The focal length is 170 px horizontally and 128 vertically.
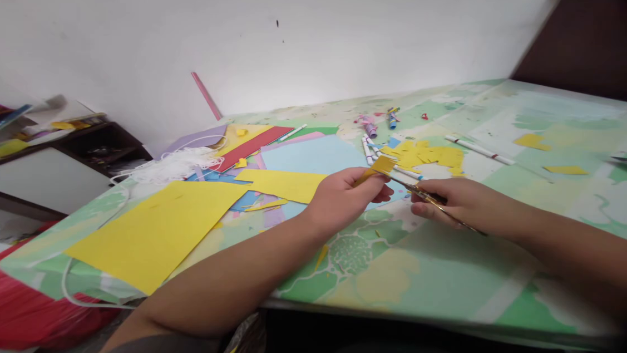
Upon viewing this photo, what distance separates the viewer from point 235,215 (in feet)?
1.000

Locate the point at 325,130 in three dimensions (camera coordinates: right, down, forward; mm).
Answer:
(36, -186, 514)

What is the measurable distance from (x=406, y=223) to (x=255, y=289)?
0.200 meters

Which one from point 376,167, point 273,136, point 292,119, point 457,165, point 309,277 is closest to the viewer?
point 376,167

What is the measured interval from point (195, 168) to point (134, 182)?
185 millimetres

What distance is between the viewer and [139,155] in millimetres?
1171

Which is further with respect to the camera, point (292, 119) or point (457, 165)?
point (292, 119)

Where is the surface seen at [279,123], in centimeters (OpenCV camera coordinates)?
(-13.0, -26.7, 64.0)

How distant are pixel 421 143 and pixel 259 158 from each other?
37.7cm

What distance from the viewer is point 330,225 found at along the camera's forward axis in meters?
0.166

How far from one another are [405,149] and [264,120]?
55.9cm

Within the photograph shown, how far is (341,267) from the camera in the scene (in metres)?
0.211

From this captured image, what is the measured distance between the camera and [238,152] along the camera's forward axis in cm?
48.3

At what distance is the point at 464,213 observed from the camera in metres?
0.170

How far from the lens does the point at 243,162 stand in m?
0.425

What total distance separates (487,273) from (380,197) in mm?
139

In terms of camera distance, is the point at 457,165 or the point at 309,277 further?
the point at 457,165

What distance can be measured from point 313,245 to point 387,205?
14.8 cm

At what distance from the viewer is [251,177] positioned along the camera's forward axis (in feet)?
1.250

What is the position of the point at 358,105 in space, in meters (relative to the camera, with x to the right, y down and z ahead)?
(0.175, -0.369, 0.665)

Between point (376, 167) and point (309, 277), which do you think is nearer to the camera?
point (376, 167)

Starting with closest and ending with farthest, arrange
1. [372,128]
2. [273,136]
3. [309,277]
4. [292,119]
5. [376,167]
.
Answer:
[376,167]
[309,277]
[372,128]
[273,136]
[292,119]

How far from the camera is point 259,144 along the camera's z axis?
1.650 ft
